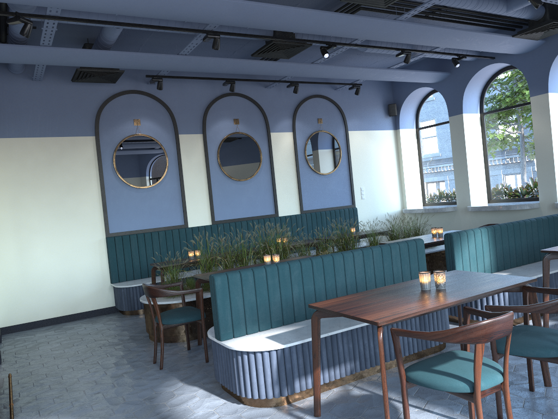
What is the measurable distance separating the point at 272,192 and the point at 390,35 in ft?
11.8

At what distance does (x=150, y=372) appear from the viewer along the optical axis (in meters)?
4.44

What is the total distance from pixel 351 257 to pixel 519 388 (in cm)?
159

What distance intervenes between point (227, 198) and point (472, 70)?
4.88m

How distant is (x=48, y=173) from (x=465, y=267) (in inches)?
224

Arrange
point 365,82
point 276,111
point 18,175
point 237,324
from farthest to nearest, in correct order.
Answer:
point 365,82, point 276,111, point 18,175, point 237,324

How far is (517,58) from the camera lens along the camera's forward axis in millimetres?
7798

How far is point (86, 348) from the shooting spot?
549 centimetres

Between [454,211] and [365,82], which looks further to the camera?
[365,82]

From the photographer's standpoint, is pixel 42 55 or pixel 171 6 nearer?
pixel 171 6

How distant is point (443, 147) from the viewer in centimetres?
987

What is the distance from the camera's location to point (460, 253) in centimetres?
494

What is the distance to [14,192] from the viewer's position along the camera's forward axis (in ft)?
22.0

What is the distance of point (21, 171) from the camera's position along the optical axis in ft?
22.2

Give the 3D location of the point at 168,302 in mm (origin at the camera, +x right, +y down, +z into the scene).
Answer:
(-1213, 1017, 5288)

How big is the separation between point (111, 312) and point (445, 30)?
6175 mm

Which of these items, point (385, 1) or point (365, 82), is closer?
point (385, 1)

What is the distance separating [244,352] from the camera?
135 inches

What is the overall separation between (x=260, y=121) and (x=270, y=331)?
18.2 feet

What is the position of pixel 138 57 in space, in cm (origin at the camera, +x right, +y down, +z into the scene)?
(-178, -193, 613)

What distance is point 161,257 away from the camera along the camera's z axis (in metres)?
7.64

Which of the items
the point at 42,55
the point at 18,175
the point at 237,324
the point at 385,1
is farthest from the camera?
the point at 18,175

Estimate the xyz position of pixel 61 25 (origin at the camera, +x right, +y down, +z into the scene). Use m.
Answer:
(-2.73, -2.30, 6.05)
